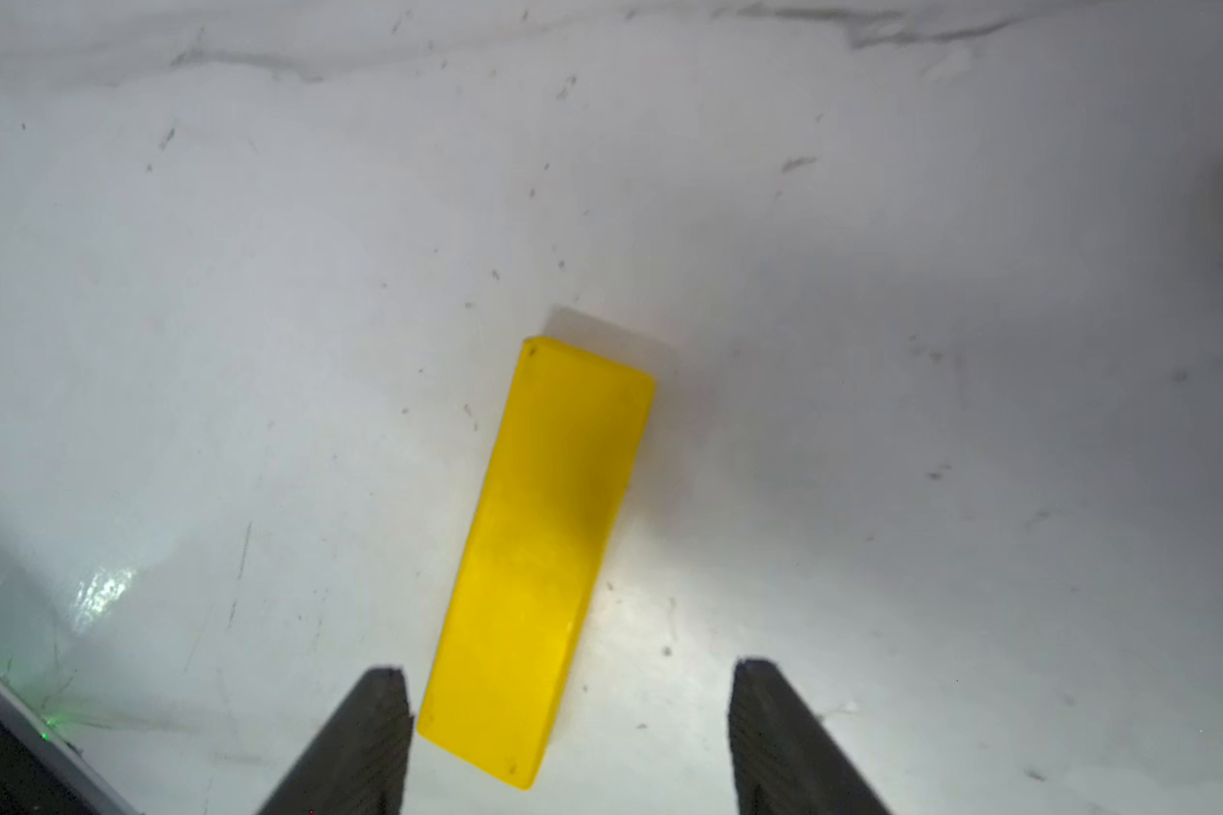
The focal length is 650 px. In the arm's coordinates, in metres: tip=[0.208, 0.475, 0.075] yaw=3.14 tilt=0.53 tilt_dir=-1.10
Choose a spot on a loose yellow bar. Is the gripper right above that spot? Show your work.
Loose yellow bar: pixel (541, 555)
Where the gripper would land: (636, 560)
Offset right in the picture: about -0.019 m
Offset up in the picture: about 0.004 m
Picture right, in the arm's axes = (cos(yaw), sin(yaw)) = (cos(3.14), sin(3.14)) = (-1.000, 0.002)
Picture up, in the arm's axes = (-sin(yaw), cos(yaw)) = (-0.002, -1.000)
Move = offset right * picture right + offset up * picture up = -0.019 * (-1.000, 0.002) + 0.004 * (-0.002, -1.000) = (0.019, -0.004) m
Target = tip + move = (0.208, 0.475) + (0.019, -0.004) = (0.227, 0.471) m
Distance to move = sqrt(0.019^2 + (-0.004)^2) = 0.019 m
Lined up (within 0.02 m)? 0.019 < 0.02, so yes
